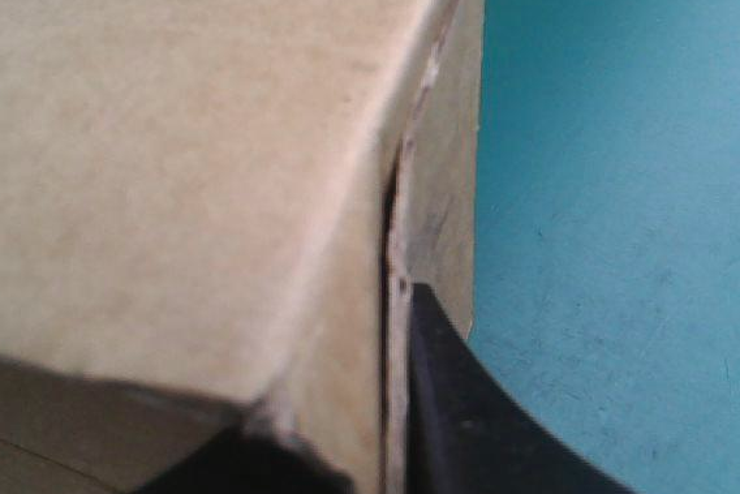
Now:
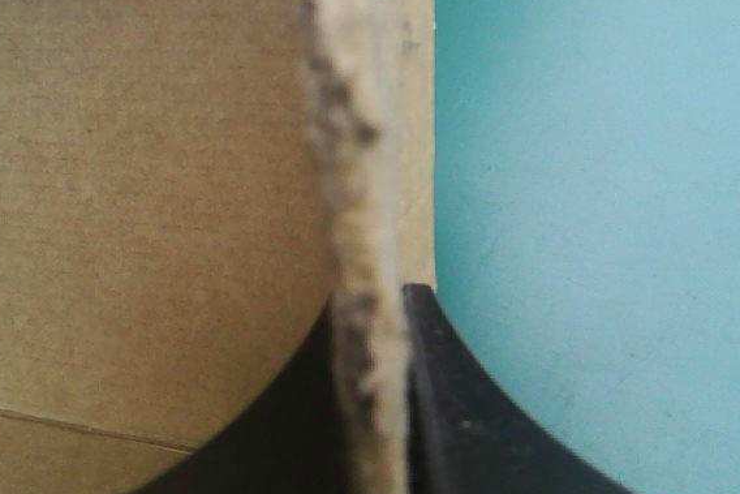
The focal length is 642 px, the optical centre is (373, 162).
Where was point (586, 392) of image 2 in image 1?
[686, 272]
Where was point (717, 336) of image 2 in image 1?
out of view
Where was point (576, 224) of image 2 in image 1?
[679, 113]
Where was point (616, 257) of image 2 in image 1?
[726, 145]
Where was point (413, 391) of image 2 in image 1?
on the gripper
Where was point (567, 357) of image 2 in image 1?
[664, 235]
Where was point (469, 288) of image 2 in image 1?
[552, 161]
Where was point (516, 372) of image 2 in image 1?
[601, 244]
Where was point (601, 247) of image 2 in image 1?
[708, 135]
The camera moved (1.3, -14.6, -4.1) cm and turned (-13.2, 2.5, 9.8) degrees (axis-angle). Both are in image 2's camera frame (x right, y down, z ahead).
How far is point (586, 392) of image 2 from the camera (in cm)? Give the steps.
Match in image 1: (686, 272)
Lens distortion: small
Without the rotation = (686, 272) rotated by (13.2, -2.5, -9.8) degrees = (652, 72)
Shift in y = 72 - 392 = -320 px
Pixels from centre = 72 - 162 = -90 px
Depth = (focal length * move down - pixels from centre * move ahead) / shift = (642 * (-14.6) - (-90) * (-4.1)) / (-320) = (-9373.2 - 369) / (-320) = -9742.2 / (-320) = 30.4 cm
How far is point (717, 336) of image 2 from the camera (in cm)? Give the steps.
Match in image 1: out of view, so can't triangulate
Estimated depth ≈ 30.3 cm
